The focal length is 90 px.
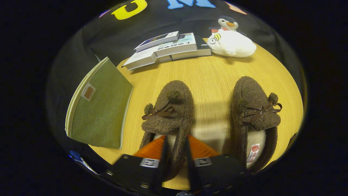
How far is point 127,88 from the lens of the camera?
0.919 ft

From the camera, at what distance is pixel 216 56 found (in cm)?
28.0

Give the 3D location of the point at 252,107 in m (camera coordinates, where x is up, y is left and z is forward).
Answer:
(-0.011, -0.113, 0.096)

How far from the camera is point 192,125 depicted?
0.186 metres

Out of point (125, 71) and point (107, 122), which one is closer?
point (107, 122)

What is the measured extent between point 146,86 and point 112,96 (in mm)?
127

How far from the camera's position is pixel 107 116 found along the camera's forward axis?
184mm

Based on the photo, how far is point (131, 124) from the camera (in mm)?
228

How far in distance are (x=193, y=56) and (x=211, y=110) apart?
0.252 m

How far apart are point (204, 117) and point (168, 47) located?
11.65 inches

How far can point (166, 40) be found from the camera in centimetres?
31.1

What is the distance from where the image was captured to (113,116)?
20.2cm

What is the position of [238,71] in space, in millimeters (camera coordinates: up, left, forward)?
(105, -194, 212)

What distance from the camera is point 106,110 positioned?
182mm

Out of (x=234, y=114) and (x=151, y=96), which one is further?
(x=151, y=96)

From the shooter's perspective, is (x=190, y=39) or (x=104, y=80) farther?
(x=190, y=39)

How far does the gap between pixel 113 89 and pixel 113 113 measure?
8.1 centimetres

